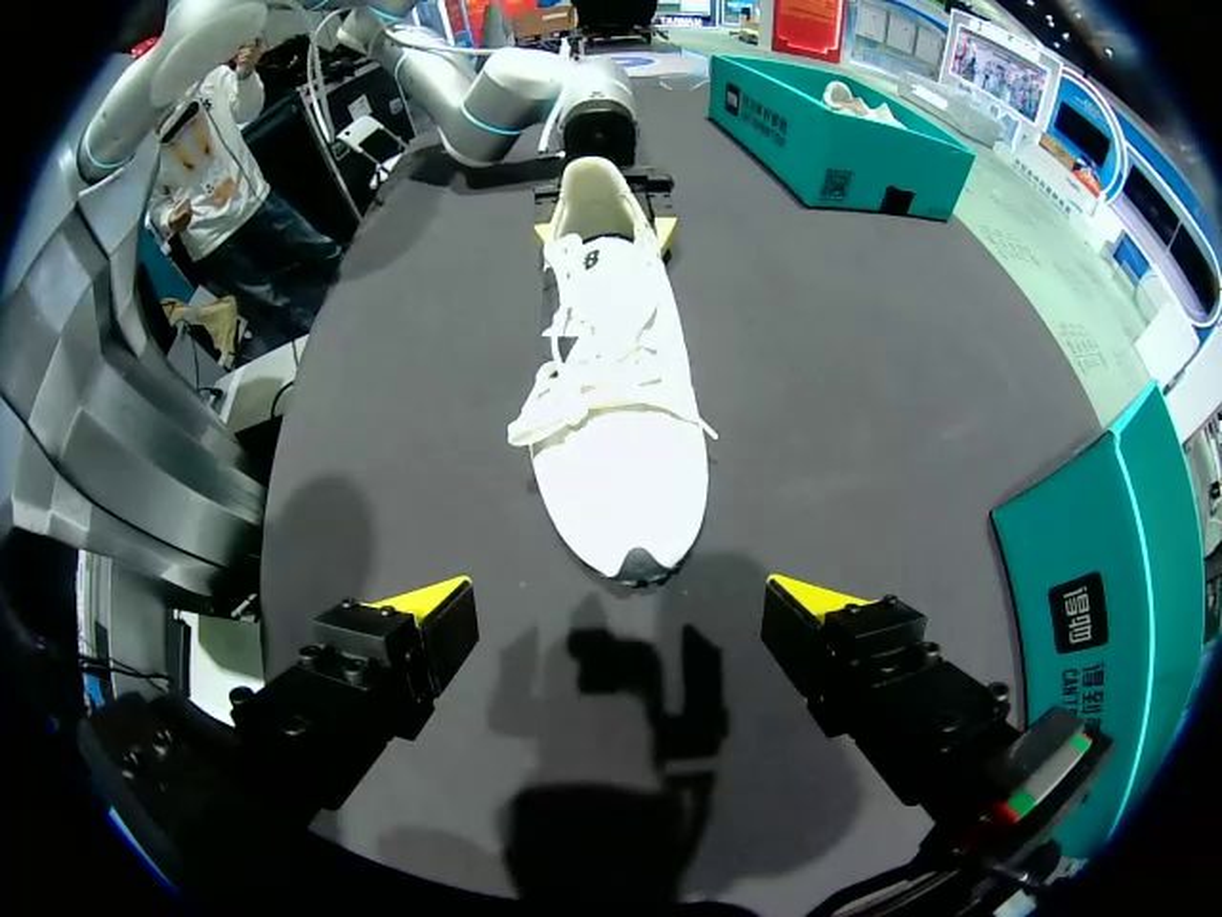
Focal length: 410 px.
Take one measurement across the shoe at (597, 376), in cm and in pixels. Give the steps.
Physical span: about 9.3 cm
Opposite edges: (528, 397), (685, 350)
Span in pixels = sqrt((685 - 528)^2 + (397 - 350)^2) = 164 px
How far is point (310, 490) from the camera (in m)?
0.271
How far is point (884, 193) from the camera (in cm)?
37.6
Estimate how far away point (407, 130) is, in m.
1.606
